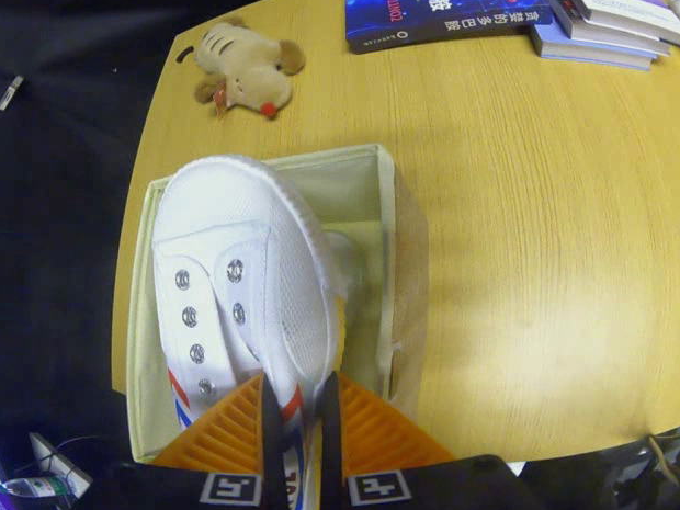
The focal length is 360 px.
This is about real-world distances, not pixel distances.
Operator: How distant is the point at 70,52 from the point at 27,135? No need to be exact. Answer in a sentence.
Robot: distance from the point at 27,135 to the point at 70,52 is roughly 27cm
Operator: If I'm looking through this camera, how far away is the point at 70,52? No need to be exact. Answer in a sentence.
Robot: The point at 70,52 has a depth from the camera of 56cm.
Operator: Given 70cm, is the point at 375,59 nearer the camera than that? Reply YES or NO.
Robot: YES
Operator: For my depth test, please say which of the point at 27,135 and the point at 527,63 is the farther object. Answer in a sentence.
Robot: Between the point at 27,135 and the point at 527,63, the one lying at greater depth is the point at 27,135.
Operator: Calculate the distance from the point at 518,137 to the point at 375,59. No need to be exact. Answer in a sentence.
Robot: The Euclidean distance from the point at 518,137 to the point at 375,59 measures 22cm.
